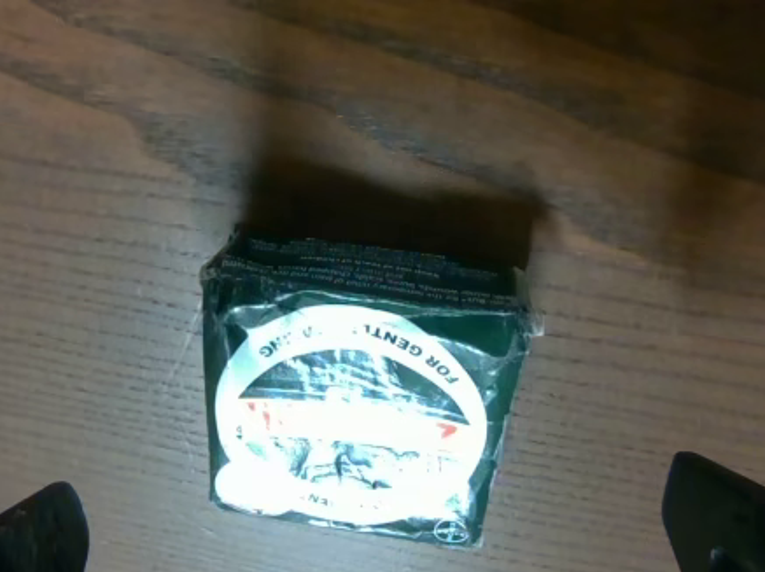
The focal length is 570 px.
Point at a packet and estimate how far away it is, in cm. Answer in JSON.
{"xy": [370, 338], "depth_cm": 10.7}
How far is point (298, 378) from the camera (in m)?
0.11
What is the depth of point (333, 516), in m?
0.13
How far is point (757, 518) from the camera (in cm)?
7.4
